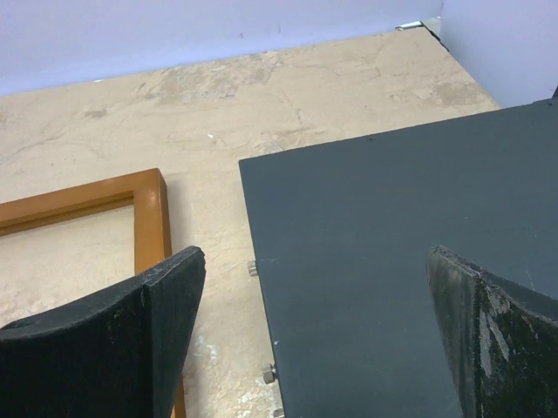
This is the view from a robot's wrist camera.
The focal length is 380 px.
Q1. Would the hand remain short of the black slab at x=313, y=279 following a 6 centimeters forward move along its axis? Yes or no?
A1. No.

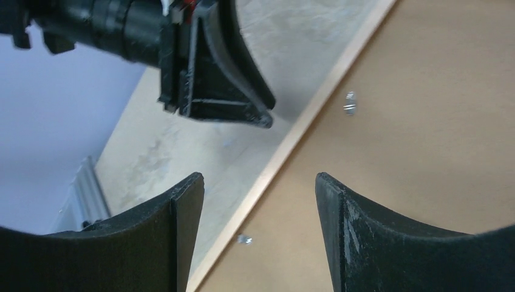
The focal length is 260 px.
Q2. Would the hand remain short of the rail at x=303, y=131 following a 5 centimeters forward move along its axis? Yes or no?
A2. Yes.

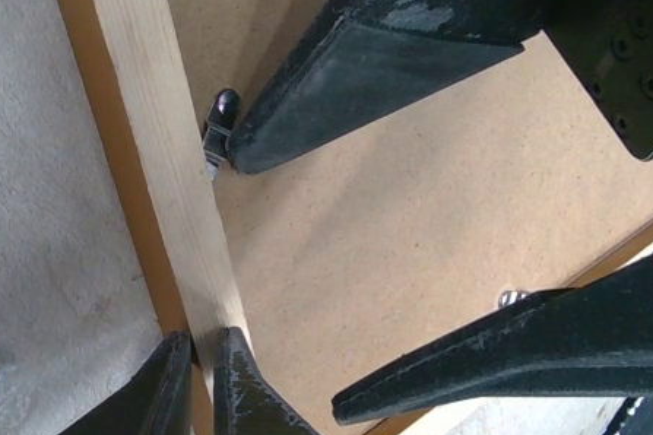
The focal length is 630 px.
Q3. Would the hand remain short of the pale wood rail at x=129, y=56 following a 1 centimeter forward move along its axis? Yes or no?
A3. Yes.

